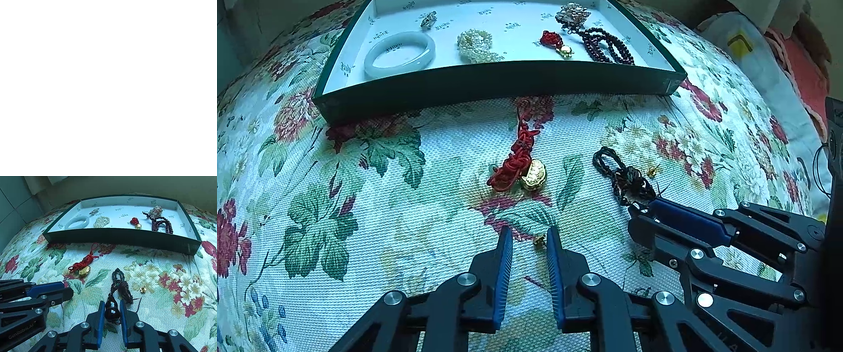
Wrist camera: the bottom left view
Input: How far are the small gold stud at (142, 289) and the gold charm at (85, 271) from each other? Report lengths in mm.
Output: Approx. 89 millimetres
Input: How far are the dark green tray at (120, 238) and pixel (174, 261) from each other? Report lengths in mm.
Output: Approx. 99 millimetres
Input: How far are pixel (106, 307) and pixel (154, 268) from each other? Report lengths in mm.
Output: Approx. 91 millimetres
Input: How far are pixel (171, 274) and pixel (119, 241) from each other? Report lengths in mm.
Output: Approx. 102 millimetres
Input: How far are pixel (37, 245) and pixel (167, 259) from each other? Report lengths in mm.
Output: Approx. 320 millimetres
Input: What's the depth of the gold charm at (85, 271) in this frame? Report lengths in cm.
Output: Approx. 16.5 centimetres
